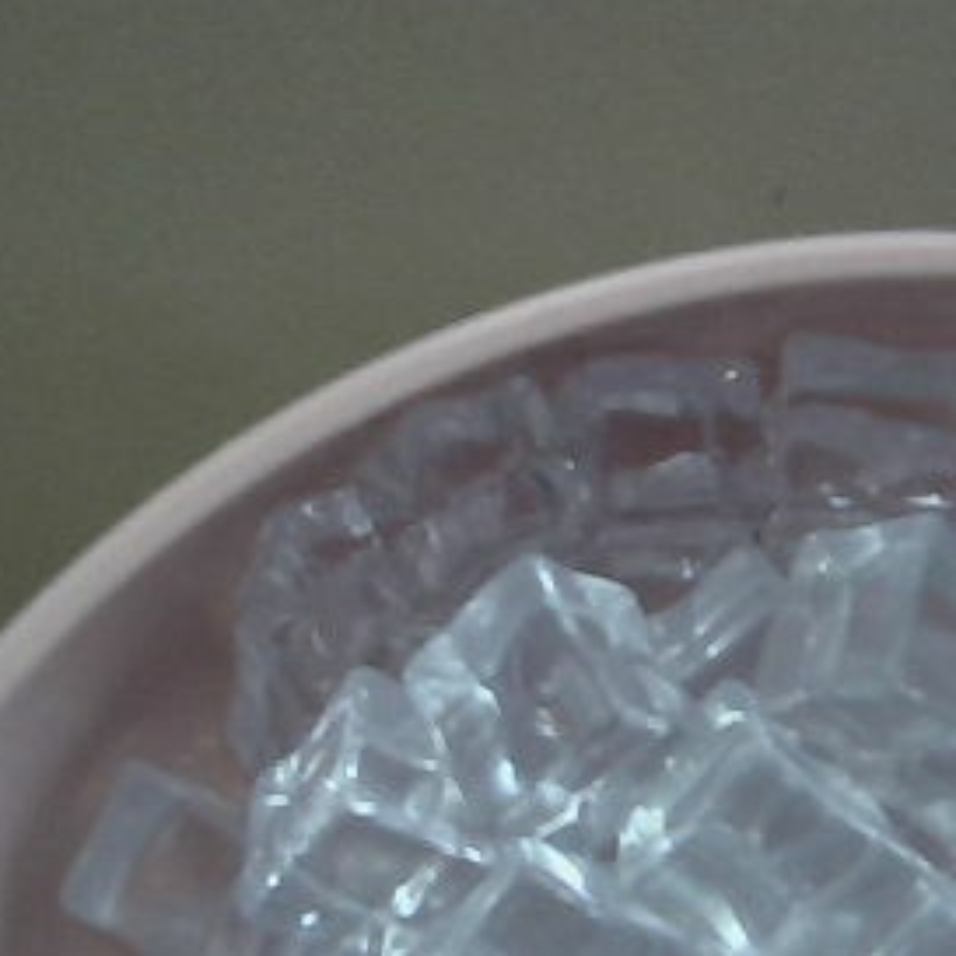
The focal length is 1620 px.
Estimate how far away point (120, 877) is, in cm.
19.7
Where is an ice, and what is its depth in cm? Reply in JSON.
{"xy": [155, 866], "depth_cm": 19.7}
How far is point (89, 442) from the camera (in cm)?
22.2
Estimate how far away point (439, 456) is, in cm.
17.5
